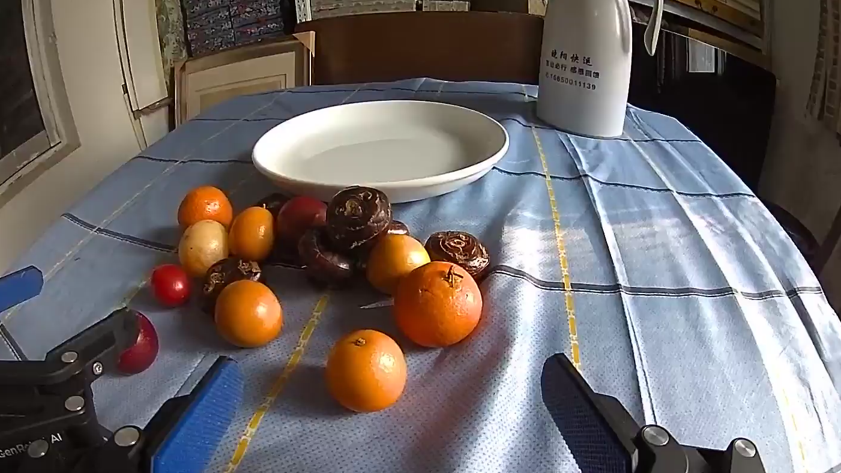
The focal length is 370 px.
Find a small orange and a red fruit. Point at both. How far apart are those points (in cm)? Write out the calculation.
Small orange: at (366, 369), depth ≈ 14.9 cm
Red fruit: at (169, 280), depth ≈ 21.5 cm
Gap across the image ≈ 14.2 cm
Depth gap = 21.5 − 14.9 = 6.6 cm
Straight-line distance = √(gap across the image² + depth gap²) = √(14.2² + 6.6²) = 15.7 cm
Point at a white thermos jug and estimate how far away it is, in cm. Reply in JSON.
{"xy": [586, 41], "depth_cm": 37.9}
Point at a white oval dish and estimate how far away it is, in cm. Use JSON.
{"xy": [413, 149], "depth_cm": 39.7}
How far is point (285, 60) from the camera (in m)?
1.184
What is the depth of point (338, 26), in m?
1.143
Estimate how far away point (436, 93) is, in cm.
61.5
